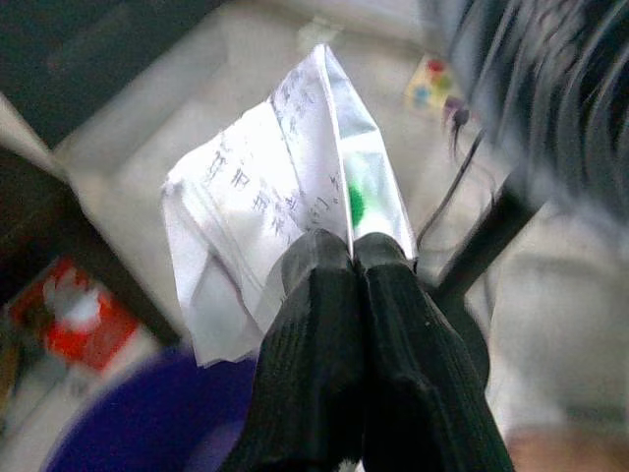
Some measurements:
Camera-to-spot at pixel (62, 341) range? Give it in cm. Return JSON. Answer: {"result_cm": 59.7}
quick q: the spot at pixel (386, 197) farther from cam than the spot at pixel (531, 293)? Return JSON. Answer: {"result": false}
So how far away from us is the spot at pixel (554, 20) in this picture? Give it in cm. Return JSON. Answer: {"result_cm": 14.5}
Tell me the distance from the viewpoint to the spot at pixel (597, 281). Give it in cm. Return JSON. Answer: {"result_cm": 82.5}
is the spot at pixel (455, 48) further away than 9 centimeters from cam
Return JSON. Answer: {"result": true}
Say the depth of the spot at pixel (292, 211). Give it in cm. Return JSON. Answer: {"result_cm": 12.9}
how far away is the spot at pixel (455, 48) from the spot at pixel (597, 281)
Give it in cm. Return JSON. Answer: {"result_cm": 86.9}
